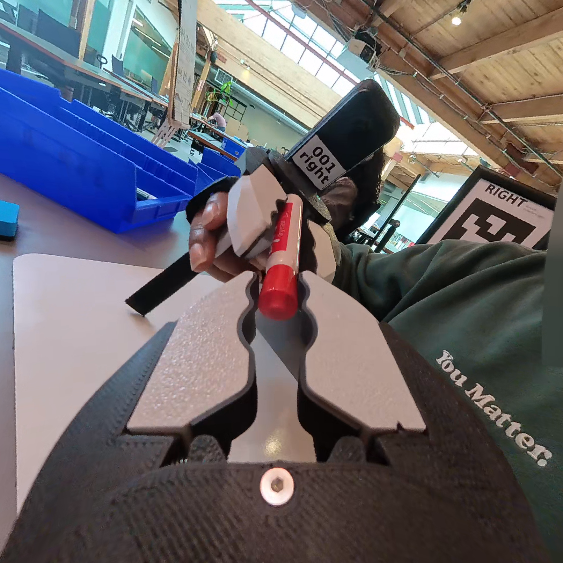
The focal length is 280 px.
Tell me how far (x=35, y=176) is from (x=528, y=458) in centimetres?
58.9

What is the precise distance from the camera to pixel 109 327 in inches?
9.59

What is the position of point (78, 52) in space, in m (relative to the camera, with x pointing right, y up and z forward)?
(-2.801, 3.122, 4.006)

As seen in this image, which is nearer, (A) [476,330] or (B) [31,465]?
(B) [31,465]

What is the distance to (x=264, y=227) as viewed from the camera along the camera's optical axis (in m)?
0.141

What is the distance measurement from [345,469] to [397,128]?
22.9cm

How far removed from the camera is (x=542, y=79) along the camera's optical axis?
3.721 meters

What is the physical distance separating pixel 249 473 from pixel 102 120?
2.165 ft

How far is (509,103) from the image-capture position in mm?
4427

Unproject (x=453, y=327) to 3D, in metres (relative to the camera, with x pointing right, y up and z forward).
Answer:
(0.193, -0.053, 0.316)

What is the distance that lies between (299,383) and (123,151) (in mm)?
610

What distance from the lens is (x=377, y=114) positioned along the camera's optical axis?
0.206 m

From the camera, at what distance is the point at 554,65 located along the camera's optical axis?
11.250ft

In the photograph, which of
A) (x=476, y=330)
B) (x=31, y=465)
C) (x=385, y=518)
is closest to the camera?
(x=385, y=518)

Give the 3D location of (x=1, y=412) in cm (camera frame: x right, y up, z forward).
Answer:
(-15.9, -7.5, 15.4)

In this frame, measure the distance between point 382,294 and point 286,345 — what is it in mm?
169

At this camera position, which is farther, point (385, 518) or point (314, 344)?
point (314, 344)

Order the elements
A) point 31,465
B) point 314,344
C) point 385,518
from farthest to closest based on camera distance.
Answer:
point 31,465, point 314,344, point 385,518

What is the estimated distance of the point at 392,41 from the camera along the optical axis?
4270 millimetres

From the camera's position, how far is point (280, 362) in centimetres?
32.6

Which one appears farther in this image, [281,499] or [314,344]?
[314,344]

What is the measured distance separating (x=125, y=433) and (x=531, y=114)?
225.40 inches

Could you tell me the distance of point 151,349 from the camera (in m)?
0.082
